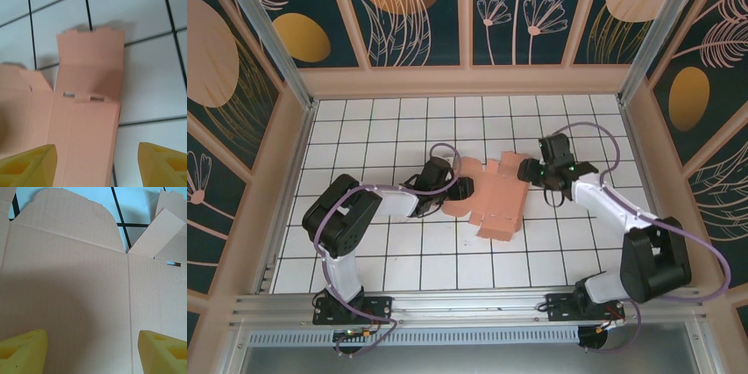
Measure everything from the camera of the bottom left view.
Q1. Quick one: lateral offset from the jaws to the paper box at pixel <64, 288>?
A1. Left: 0.8 inches

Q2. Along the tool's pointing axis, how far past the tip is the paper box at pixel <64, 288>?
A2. 1.2 inches

